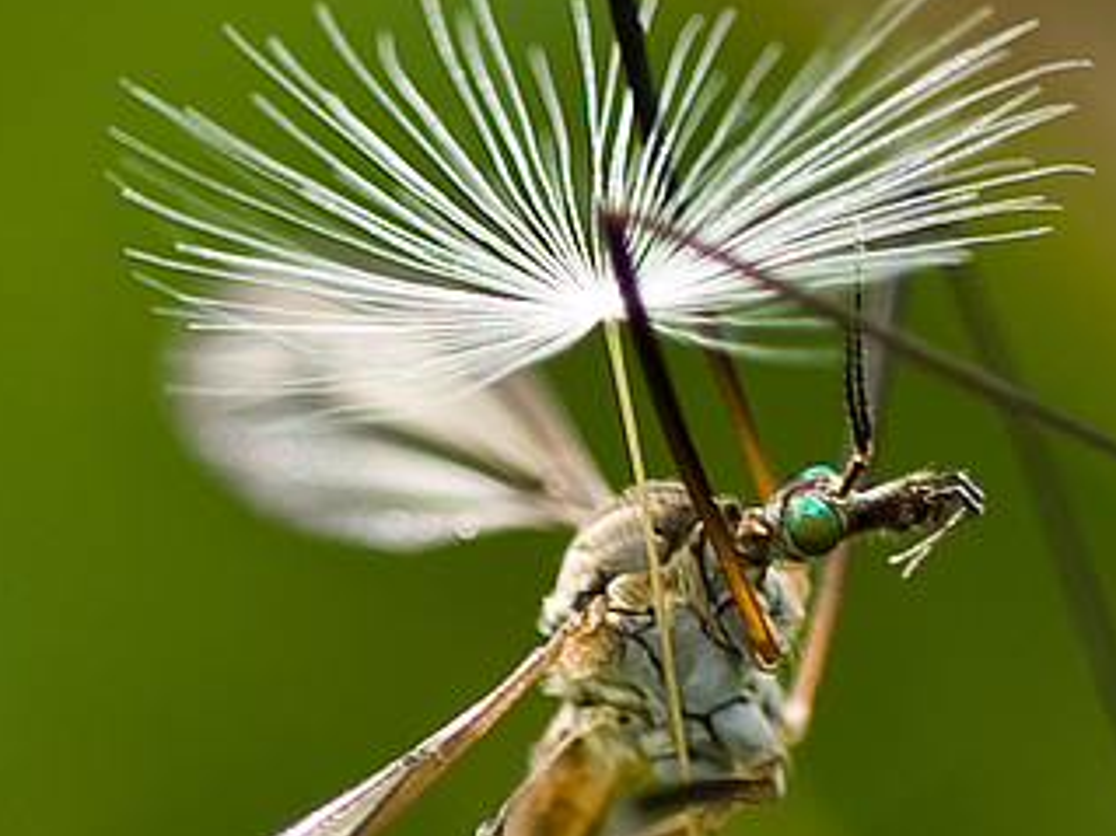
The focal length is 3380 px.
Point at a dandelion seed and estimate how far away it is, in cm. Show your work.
Position in the image: (540, 176)
Edge pixels: (134, 253), (1065, 106)
Size in the image = √((1065 - 134)² + (253 - 106)²) = 943 px
Real size ≈ 1.3 cm
Depth = focal length · real size / size in the image = 3380 · 1.3 / 943 = 4.7 cm
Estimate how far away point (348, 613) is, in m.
0.058
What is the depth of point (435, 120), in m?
0.047
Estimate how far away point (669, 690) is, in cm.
4.7
